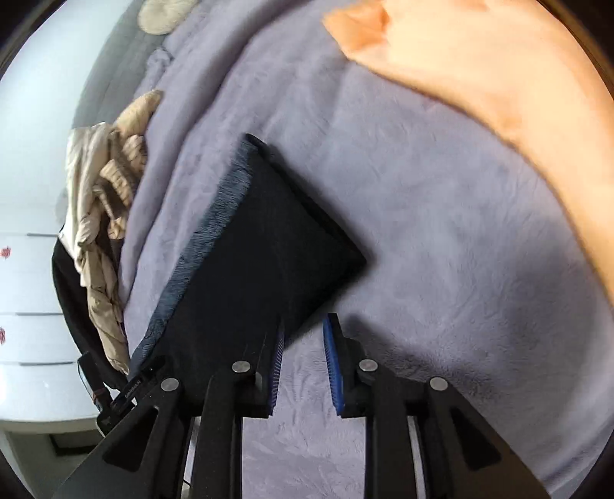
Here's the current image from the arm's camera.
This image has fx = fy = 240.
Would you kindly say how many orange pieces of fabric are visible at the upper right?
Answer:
There is one orange piece of fabric at the upper right.
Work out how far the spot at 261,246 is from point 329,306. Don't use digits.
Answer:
Seven centimetres.
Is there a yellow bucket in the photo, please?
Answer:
No, there isn't.
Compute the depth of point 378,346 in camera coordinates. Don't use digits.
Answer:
Twelve centimetres.
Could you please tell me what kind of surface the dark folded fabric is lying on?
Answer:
It is lying on a grey, slightly wrinkled cloth surface that looks like a bedsheet.
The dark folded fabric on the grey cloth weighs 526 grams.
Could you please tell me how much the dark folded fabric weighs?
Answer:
The dark folded fabric weighs 526 grams.
